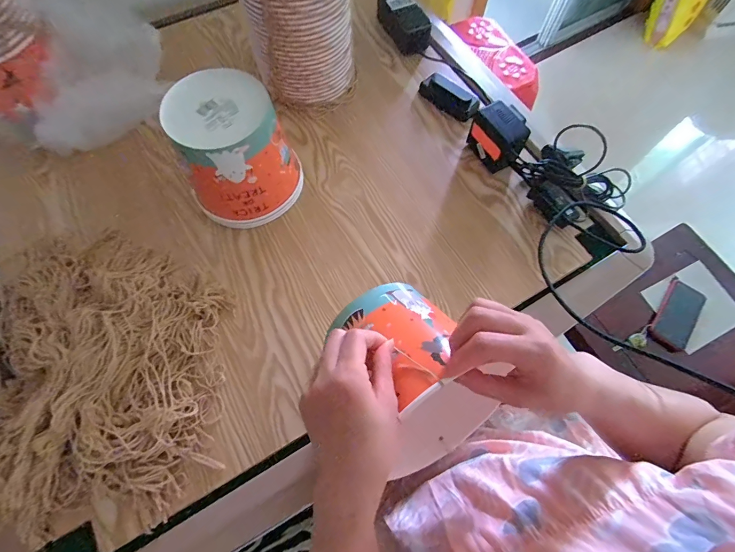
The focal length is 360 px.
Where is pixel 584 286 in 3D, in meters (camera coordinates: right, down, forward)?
(0.333, 0.017, 0.551)

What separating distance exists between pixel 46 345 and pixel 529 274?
607mm

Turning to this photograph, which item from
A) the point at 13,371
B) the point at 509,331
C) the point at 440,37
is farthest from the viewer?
the point at 440,37

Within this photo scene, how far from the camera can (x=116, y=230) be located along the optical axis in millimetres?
522

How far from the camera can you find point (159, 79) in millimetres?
624

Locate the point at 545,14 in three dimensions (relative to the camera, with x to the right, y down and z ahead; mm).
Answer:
(915, -1344, 1844)

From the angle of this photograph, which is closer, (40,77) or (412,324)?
(412,324)

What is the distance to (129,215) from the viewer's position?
0.536m

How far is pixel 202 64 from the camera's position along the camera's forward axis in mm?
657

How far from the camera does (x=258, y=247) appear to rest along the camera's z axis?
1.715 feet

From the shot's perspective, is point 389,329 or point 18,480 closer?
point 389,329

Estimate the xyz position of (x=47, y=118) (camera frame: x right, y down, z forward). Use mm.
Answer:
(-478, -235, 534)

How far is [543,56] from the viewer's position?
77.06 inches

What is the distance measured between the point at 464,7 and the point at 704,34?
4.461 ft

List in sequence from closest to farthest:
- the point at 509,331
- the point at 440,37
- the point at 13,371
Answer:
the point at 509,331 → the point at 13,371 → the point at 440,37

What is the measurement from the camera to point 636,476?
0.283m

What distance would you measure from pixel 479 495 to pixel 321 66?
0.620 metres

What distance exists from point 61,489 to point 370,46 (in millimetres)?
806

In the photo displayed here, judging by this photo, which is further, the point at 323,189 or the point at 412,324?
the point at 323,189

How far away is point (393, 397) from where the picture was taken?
0.901 ft

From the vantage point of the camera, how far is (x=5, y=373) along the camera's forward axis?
43.9 cm

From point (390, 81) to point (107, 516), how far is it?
0.743 meters

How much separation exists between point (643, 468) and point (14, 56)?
0.871 m
